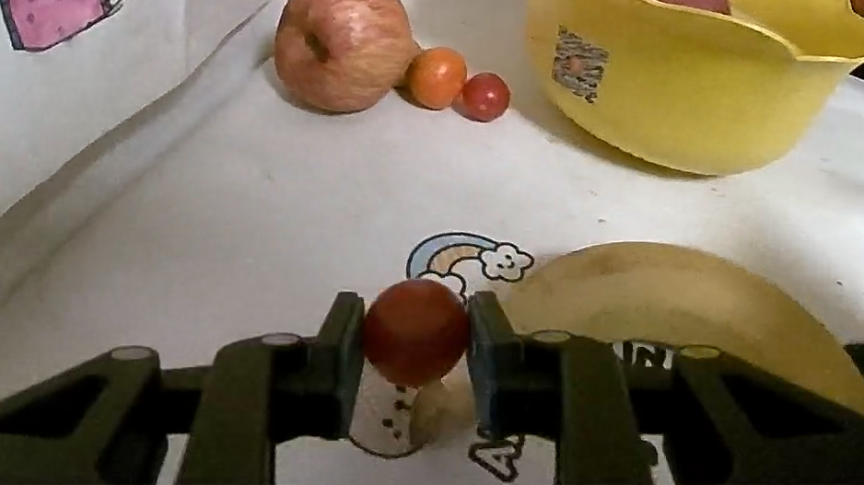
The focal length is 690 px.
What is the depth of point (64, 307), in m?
0.202
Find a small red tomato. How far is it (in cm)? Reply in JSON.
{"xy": [482, 98], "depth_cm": 34.3}
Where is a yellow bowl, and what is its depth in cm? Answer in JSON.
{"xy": [686, 89], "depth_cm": 27.8}
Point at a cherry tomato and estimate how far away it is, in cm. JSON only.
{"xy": [436, 76], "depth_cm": 34.0}
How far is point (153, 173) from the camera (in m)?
0.269
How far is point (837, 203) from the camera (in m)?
0.342
